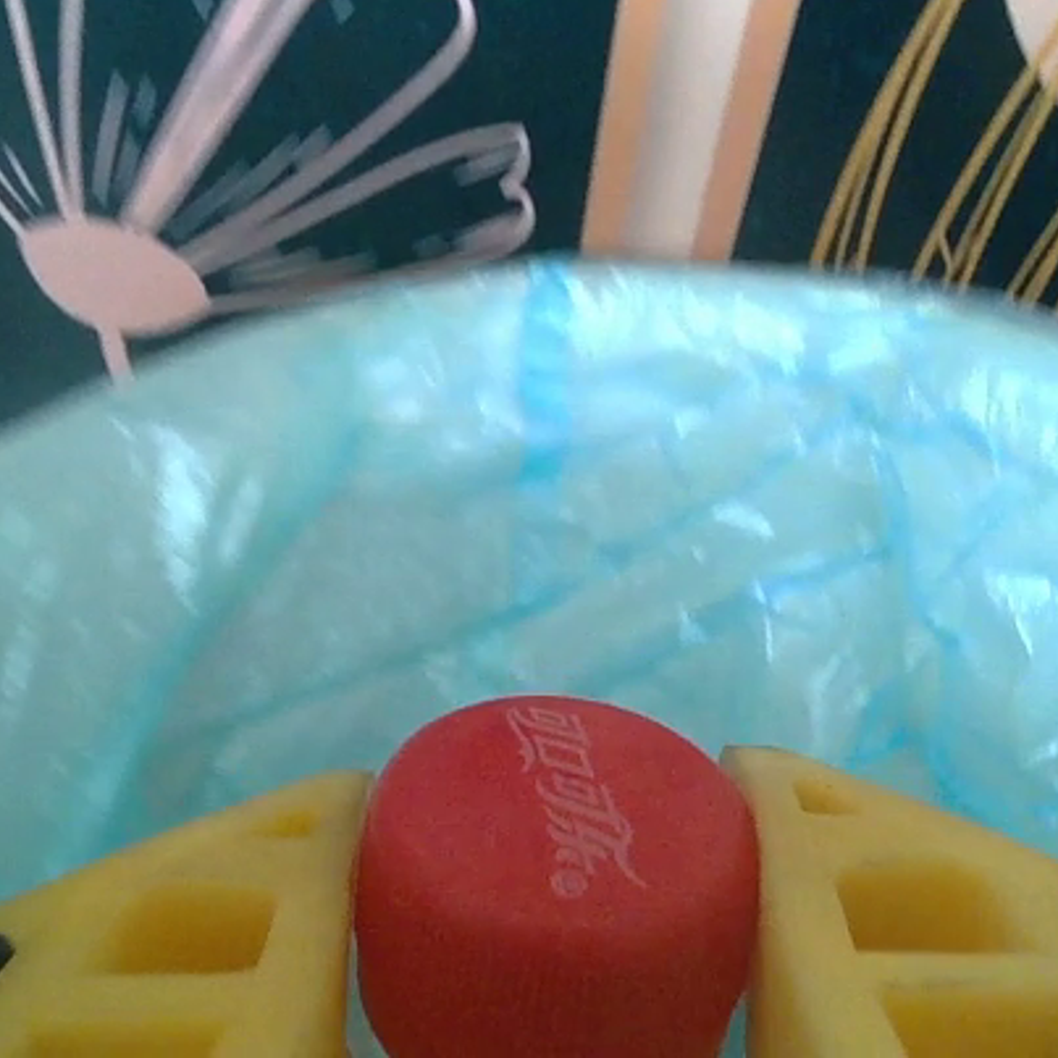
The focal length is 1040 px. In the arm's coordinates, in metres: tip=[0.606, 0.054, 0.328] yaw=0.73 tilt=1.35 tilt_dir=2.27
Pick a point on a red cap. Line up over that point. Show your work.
Red cap: pixel (557, 859)
Spot straight below the gripper: (542, 821)
Gap right in the picture ≈ -0.001 m
Gap up in the picture ≈ -0.013 m
Picture right, in the arm's axes = (cos(yaw), sin(yaw)) = (cos(0.73), sin(0.73)) = (0.745, 0.667)
Picture up, in the arm's axes = (-sin(yaw), cos(yaw)) = (-0.667, 0.745)
Move = gap right · picture right + gap up · picture up = -0.001 · (0.745, 0.667) + (-0.013) · (-0.667, 0.745) = (0.008, -0.010) m
Goal = tip + move = (0.606, 0.054) + (0.008, -0.010) = (0.614, 0.044) m
Length of the move = √(0.008² + (-0.010)²) = 0.013 m
Lined up to begin with (within 0.02 m)? 0.013 < 0.02, so yes
